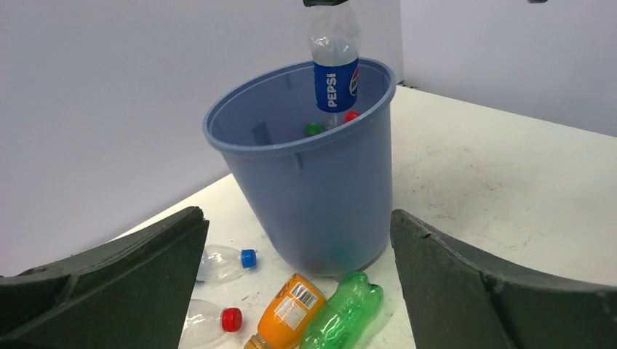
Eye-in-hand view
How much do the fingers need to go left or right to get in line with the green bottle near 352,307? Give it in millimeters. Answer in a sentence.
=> For the fingers to line up with the green bottle near 352,307, the hand should shift 62 mm to the right.
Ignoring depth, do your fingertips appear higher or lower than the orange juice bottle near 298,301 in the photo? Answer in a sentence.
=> In the photo, the fingertips appear higher than the orange juice bottle near 298,301.
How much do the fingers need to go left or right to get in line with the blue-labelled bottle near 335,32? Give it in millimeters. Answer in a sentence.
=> For the fingers to line up with the blue-labelled bottle near 335,32, the hand should shift 33 mm to the right.
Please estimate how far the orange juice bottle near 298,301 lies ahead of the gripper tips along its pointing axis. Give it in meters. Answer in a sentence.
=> In the gripper's forward direction, the gap from the tips to the orange juice bottle near 298,301 measures 0.053 m.
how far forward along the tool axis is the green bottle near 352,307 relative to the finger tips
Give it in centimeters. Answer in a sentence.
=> The along-axis distance from the fingertips to the green bottle near 352,307 works out to 4.4 cm.
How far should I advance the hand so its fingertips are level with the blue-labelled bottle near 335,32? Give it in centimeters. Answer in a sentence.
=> Looking down the gripper's axis, the fingertips are behind the blue-labelled bottle near 335,32 by 26.6 cm.
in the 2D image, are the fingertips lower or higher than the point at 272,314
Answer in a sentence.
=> In the 2D image, the fingertips appear higher than the point at 272,314.
